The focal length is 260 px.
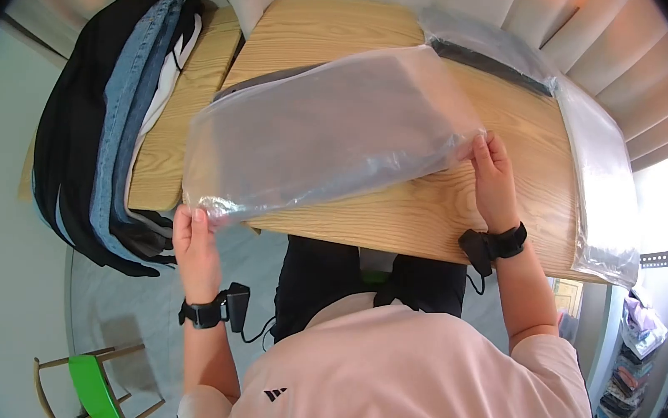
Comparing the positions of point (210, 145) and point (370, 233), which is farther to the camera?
point (370, 233)

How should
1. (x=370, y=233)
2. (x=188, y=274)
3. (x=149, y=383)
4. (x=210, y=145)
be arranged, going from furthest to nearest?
1. (x=149, y=383)
2. (x=370, y=233)
3. (x=210, y=145)
4. (x=188, y=274)

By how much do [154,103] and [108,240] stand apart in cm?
29.5

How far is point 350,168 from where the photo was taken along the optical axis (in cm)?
29.3

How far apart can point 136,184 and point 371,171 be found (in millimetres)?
447

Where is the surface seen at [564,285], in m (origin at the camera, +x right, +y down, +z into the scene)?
(1.199, 0.367, 0.878)

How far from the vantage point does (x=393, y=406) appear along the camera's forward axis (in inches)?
5.82

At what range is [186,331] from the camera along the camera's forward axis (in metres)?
0.278

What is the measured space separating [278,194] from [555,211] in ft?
1.622

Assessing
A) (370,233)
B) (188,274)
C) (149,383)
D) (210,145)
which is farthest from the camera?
(149,383)

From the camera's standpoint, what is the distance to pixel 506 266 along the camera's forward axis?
0.292 meters

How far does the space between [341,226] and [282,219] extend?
0.085 m

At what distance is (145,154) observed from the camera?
410mm

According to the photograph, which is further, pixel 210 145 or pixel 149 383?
pixel 149 383

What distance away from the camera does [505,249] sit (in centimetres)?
28.2

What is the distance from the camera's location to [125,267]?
1.880 ft

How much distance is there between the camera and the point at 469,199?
366mm

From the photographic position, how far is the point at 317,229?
36.1 cm

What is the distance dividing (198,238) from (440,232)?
32.3cm

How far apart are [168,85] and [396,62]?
456 mm

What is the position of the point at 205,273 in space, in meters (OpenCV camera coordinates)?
(-0.155, 0.076, 0.276)

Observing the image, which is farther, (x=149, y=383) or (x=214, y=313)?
(x=149, y=383)

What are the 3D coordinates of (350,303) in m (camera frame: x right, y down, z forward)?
(0.030, 0.170, 0.441)
